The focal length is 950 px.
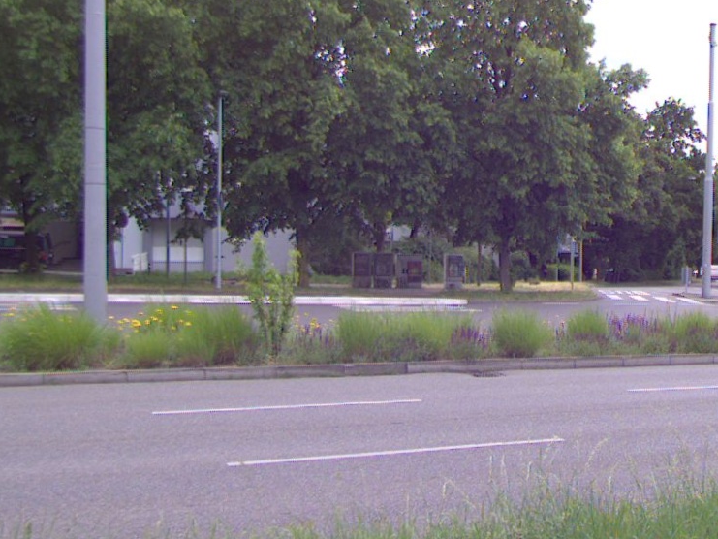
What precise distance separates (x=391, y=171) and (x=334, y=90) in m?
3.73

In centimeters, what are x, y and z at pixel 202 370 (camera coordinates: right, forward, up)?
(-209, 1368, -134)

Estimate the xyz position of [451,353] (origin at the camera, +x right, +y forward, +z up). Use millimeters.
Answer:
(1476, 14956, -1265)

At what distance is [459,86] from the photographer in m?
33.8

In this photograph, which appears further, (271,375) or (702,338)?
(702,338)

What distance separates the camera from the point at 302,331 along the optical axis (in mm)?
14618

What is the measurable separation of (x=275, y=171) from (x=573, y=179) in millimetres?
11354

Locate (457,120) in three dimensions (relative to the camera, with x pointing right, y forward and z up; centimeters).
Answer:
(355, 3370, 508)

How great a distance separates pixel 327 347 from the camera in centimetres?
1465

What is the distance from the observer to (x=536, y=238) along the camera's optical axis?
36.6 metres

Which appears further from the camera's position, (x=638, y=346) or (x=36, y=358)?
(x=638, y=346)

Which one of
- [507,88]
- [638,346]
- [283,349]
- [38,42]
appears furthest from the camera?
[507,88]

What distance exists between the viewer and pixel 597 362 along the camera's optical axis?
15.3 metres

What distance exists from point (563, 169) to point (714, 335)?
627 inches

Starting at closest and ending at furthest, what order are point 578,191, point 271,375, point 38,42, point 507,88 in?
1. point 271,375
2. point 38,42
3. point 507,88
4. point 578,191

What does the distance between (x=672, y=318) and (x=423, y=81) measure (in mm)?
17994

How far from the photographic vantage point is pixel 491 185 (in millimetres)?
34302

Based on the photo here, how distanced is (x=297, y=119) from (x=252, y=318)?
16.7 meters

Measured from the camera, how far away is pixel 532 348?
1590 centimetres

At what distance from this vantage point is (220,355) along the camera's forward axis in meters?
14.6

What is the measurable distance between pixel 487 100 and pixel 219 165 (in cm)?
945

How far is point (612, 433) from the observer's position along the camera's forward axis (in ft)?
27.4

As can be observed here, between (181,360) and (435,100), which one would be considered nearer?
(181,360)
